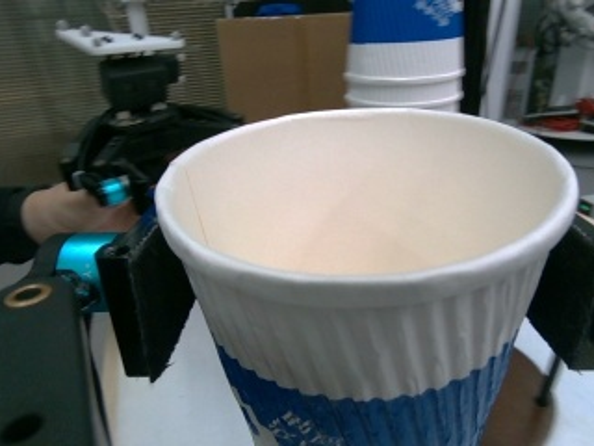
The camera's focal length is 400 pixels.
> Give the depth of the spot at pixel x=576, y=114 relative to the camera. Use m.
~2.517 m
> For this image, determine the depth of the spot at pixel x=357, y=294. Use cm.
~5.0 cm
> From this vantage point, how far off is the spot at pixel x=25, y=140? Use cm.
~227.4 cm
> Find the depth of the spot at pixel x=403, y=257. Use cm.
~11.6 cm
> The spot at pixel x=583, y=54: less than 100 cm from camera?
no
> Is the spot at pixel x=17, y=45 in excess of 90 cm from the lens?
yes
